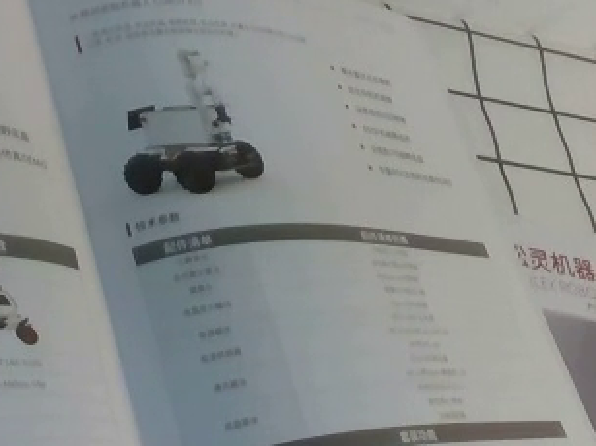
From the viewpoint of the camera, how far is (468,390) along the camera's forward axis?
0.465 metres

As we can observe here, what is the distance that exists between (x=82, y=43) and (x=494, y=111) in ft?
0.722

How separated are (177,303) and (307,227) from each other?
69 millimetres

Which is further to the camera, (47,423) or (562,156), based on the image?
(562,156)

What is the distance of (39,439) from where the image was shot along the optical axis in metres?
0.368

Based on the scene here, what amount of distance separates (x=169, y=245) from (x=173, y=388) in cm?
5.9

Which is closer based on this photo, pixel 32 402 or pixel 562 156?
pixel 32 402

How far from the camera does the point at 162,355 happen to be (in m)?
0.413

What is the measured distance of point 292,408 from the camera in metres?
0.417

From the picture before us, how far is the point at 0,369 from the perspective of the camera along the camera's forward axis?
14.75 inches

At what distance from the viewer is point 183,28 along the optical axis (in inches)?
19.59

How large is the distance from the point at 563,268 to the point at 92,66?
0.239 m

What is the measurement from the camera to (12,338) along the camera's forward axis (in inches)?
15.10

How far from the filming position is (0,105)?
43.9 cm

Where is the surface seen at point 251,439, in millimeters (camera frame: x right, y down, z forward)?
(-16, 76, 405)

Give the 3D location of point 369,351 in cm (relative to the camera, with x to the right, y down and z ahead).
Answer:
(2.8, 5.0, 44.8)

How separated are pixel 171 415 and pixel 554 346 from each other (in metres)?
0.193

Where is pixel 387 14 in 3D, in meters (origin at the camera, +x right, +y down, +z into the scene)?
(0.043, -0.102, 0.583)

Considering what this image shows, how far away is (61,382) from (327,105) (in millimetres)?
191

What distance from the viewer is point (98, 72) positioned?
0.474 m
